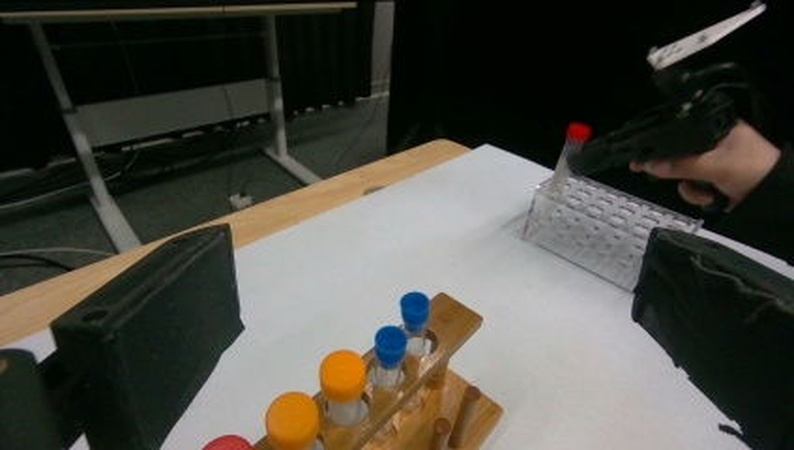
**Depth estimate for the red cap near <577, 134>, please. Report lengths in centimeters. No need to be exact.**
Approximately 41 cm

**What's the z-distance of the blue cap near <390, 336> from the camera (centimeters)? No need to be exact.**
Approximately 20 cm

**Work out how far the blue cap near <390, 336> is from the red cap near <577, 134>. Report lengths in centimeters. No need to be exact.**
Approximately 31 cm

